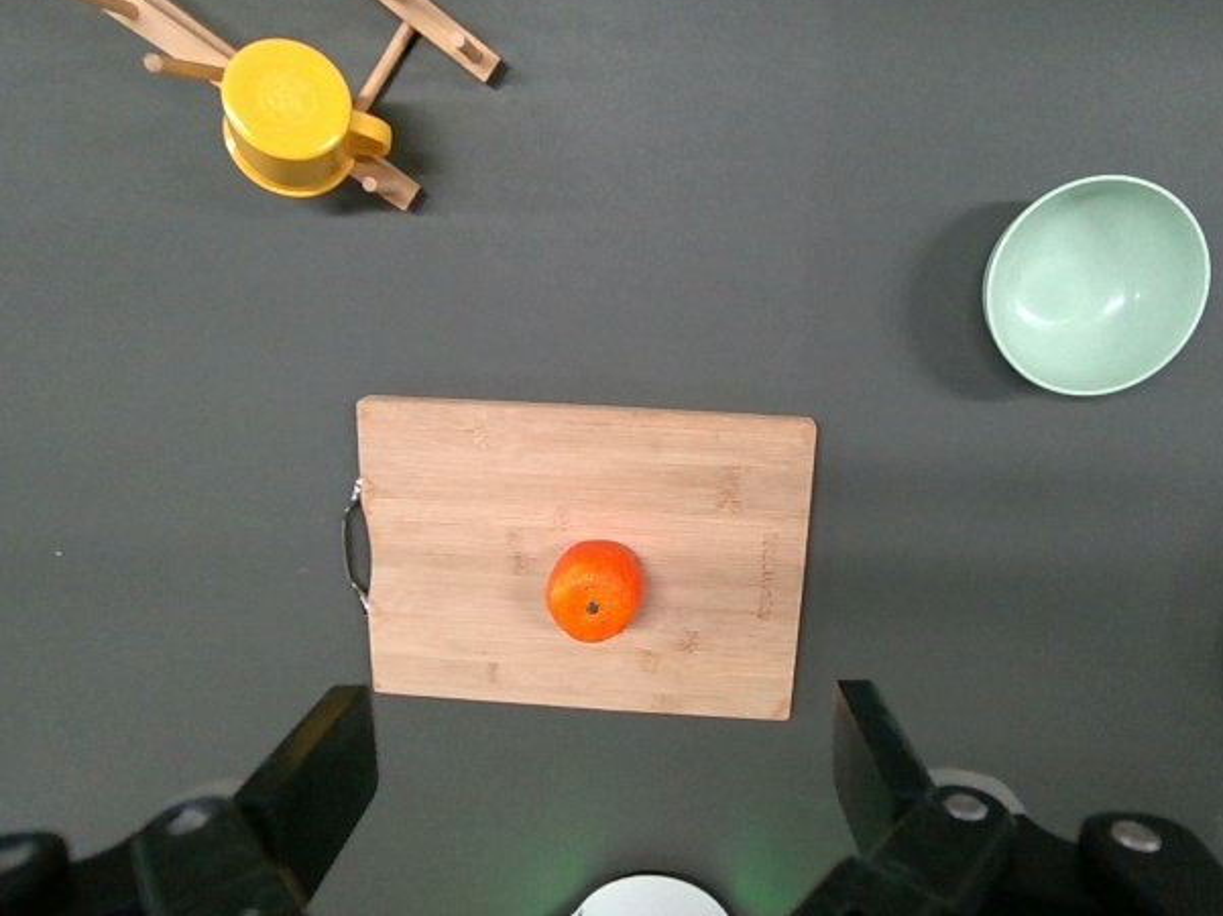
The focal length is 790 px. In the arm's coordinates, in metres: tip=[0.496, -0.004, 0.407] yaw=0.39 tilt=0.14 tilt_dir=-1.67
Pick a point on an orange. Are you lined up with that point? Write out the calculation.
Orange: at (595, 585)
Going straight down, the gripper lands at: (680, 401)
Error right in the picture: about -0.057 m
Error up in the picture: about -0.115 m
Picture right, in the arm's axes = (cos(yaw), sin(yaw)) = (cos(0.39), sin(0.39)) = (0.925, 0.380)
Picture up, in the arm's axes = (-sin(yaw), cos(yaw)) = (-0.380, 0.925)
Move = error right * picture right + error up * picture up = -0.057 * (0.925, 0.380) + (-0.115) * (-0.380, 0.925) = (-0.009, -0.128) m
New position = tip + move = (0.496, -0.004) + (-0.009, -0.128) = (0.487, -0.132) m
Length of the move = sqrt((-0.009)^2 + (-0.128)^2) = 0.128 m
Lined up (within 0.02 m)? 0.128 >= 0.02, so no
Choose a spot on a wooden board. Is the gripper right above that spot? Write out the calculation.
Wooden board: at (481, 489)
Going straight down, the gripper lands at: (680, 401)
Error right in the picture: about -0.147 m
Error up in the picture: about -0.063 m
Picture right, in the arm's axes = (cos(yaw), sin(yaw)) = (cos(0.39), sin(0.39)) = (0.925, 0.380)
Picture up, in the arm's axes = (-sin(yaw), cos(yaw)) = (-0.380, 0.925)
Move = error right * picture right + error up * picture up = -0.147 * (0.925, 0.380) + (-0.063) * (-0.380, 0.925) = (-0.112, -0.114) m
New position = tip + move = (0.496, -0.004) + (-0.112, -0.114) = (0.384, -0.118) m
Length of the move = sqrt((-0.112)^2 + (-0.114)^2) = 0.160 m
Lined up (within 0.02 m)? 0.160 >= 0.02, so no
